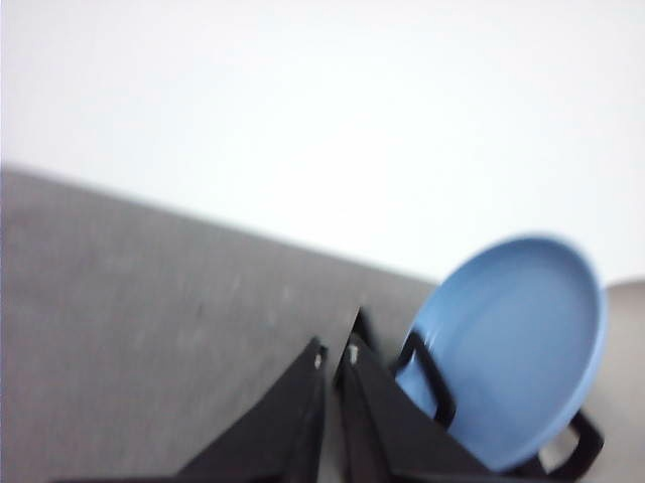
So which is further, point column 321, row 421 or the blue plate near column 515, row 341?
the blue plate near column 515, row 341

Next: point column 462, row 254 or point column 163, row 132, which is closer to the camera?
point column 163, row 132

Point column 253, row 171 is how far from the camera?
approx. 72.2cm

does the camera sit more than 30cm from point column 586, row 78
yes

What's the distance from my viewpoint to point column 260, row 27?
approx. 64.4cm

